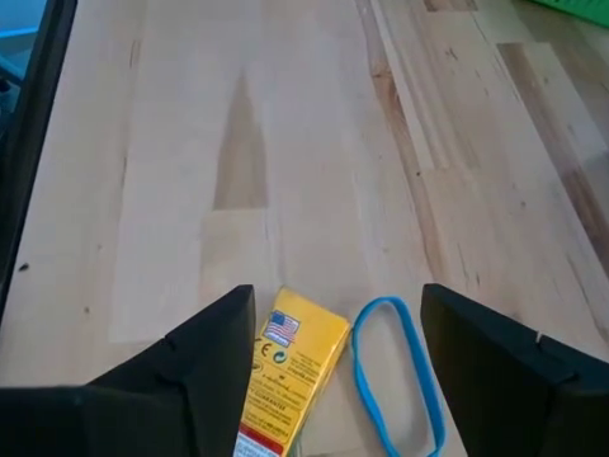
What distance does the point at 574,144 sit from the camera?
0.27 metres

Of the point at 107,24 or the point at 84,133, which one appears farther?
the point at 107,24

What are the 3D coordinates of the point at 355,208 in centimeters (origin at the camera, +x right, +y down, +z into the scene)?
(2.9, -1.1, 23.6)

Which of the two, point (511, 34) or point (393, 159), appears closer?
point (393, 159)

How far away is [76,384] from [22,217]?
0.10 m

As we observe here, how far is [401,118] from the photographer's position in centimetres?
27.1

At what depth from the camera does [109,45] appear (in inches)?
11.49

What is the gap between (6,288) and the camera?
0.675 feet

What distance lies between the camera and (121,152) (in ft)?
0.81

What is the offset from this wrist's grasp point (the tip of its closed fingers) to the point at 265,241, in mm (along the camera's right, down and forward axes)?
(-32, -11, 115)

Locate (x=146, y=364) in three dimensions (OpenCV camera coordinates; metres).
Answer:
(-0.024, 0.021, 0.063)

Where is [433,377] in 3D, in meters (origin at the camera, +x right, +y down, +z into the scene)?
(0.061, 0.070, 0.192)

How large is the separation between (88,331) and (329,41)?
249 millimetres

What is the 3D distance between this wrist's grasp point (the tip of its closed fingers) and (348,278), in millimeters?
108

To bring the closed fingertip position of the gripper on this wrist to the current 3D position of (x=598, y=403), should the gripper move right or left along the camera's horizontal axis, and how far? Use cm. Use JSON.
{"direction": "right", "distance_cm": 2.5}

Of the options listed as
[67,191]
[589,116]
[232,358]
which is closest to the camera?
[232,358]

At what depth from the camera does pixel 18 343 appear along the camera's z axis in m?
0.19

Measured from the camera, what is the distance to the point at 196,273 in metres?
0.21

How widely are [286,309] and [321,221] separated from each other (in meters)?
0.06

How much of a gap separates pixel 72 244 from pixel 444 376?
20.1 centimetres

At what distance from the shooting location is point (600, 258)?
0.748 ft

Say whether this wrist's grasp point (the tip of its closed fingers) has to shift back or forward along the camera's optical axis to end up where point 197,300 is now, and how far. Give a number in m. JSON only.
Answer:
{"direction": "forward", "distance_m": 0.098}

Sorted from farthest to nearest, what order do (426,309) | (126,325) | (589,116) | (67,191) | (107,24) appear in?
1. (107,24)
2. (589,116)
3. (67,191)
4. (126,325)
5. (426,309)

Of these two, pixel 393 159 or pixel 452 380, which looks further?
pixel 393 159

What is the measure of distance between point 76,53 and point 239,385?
29.2 cm

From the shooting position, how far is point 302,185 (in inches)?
9.55

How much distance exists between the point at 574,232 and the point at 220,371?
9.33 inches
